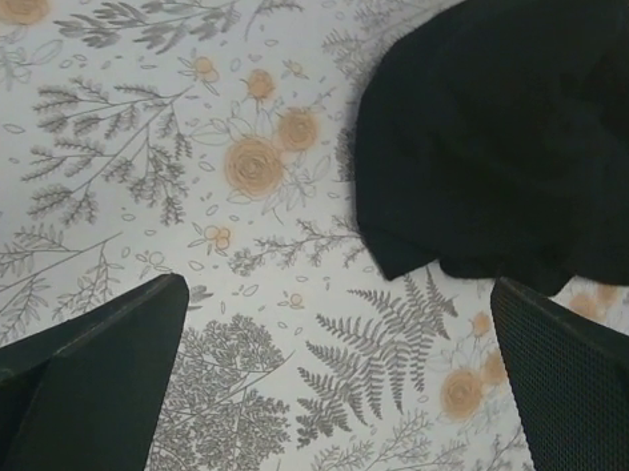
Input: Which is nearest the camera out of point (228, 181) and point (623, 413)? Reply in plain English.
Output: From the camera's viewpoint, the closer of point (228, 181) and point (623, 413) is point (623, 413).
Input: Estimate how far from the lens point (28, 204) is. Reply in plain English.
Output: Point (28, 204) has a depth from the camera of 11.6 inches.
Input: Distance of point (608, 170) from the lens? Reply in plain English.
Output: Looking through the camera, point (608, 170) is about 17.9 inches away.
